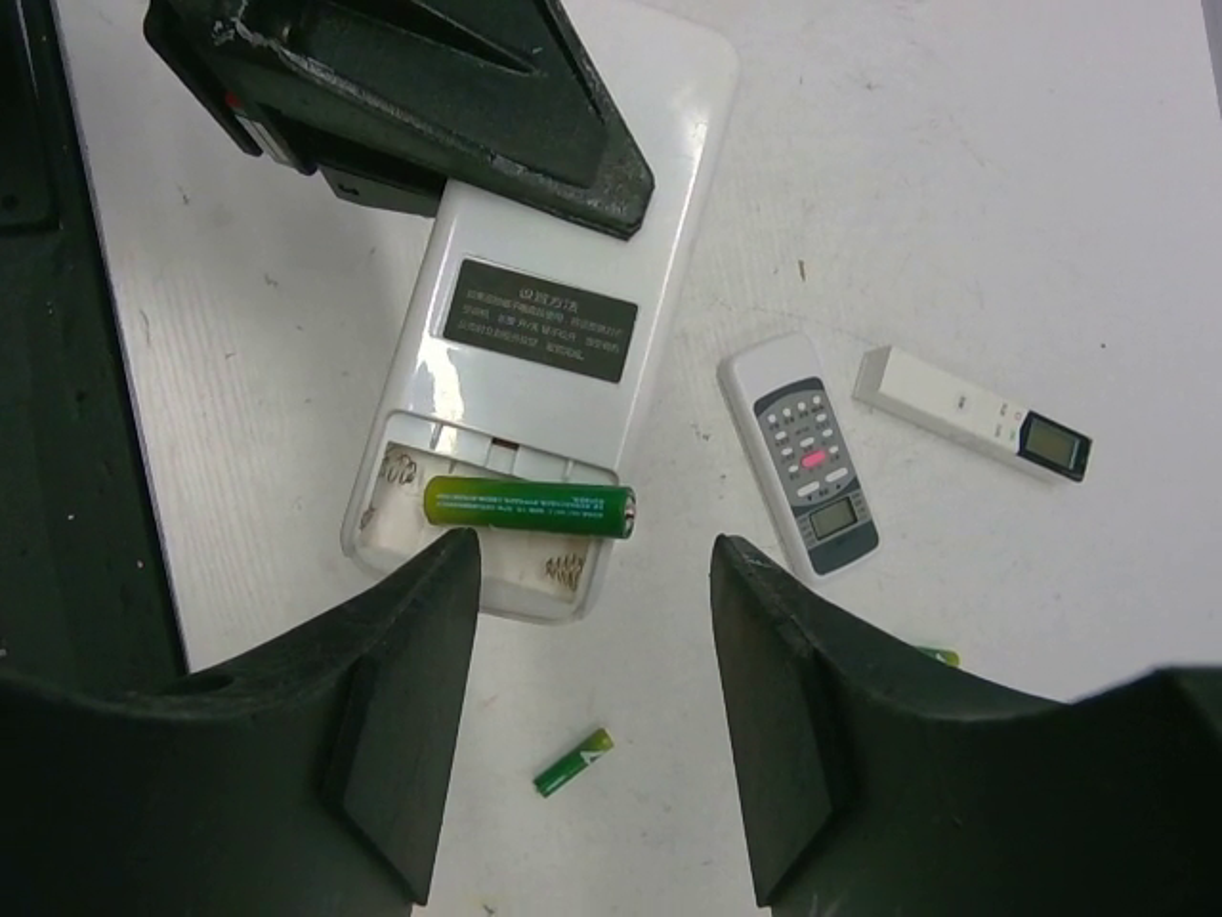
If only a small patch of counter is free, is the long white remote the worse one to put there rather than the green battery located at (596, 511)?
yes
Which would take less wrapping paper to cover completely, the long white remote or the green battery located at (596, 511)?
the green battery
